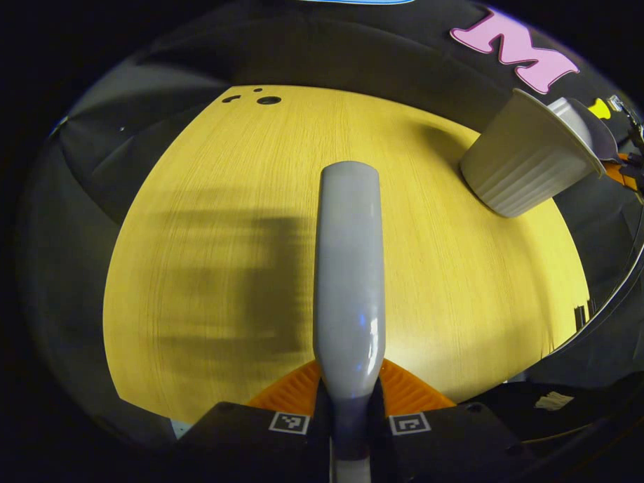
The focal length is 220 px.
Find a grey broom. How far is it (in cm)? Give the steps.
Pixel: (349, 281)
Opposite edges: (313, 333), (385, 333)
Size in the image = 385 − 313 = 72 px
Actual size ≈ 3.3 cm
Distance from the camera = focal length × actual size / size in the image = 220 × 3.3 / 72 = 10.1 cm
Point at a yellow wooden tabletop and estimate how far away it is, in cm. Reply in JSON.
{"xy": [464, 302], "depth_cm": 23.2}
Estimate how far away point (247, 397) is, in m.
0.14
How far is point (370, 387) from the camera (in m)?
0.09
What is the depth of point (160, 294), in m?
0.15
